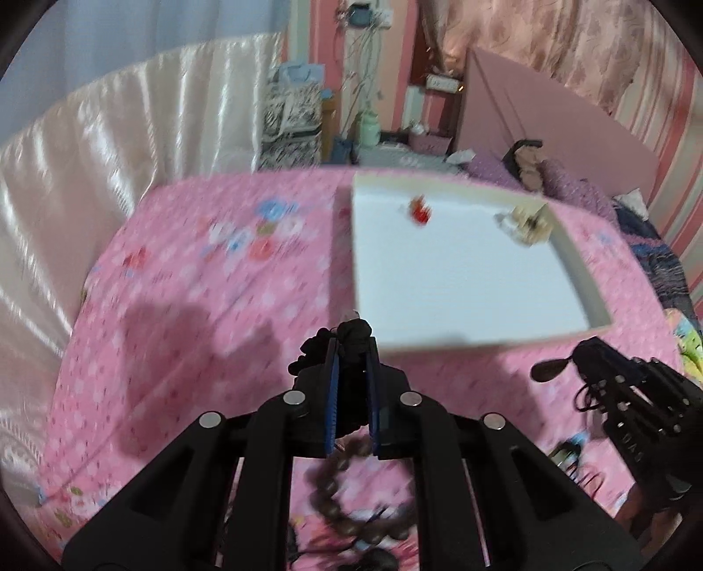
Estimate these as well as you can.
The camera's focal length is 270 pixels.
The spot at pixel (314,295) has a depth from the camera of 0.262 m.
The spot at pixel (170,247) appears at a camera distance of 0.277 m.
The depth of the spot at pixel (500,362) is 0.226 m.
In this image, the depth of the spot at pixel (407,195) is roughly 0.360 m.
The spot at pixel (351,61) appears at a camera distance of 0.883 m.
